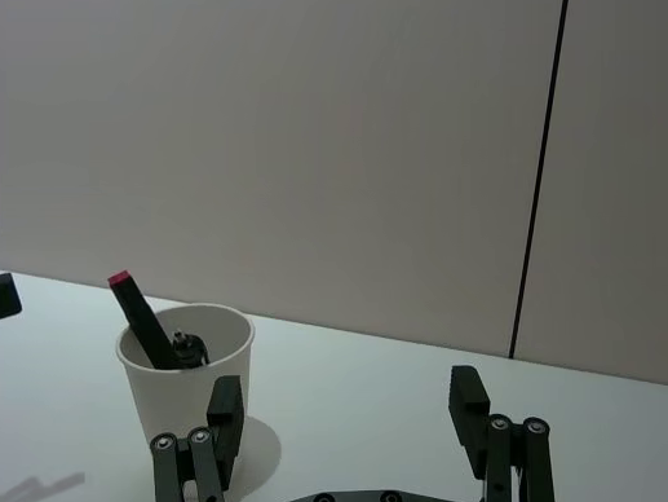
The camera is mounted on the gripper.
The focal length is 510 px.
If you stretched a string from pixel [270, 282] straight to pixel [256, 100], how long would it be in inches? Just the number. 7.8
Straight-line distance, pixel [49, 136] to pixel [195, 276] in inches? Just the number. 9.2
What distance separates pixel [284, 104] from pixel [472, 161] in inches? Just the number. 7.3
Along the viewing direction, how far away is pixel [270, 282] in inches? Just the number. 22.5
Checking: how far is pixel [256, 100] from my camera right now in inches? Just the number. 19.5
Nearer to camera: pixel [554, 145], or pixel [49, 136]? pixel [554, 145]
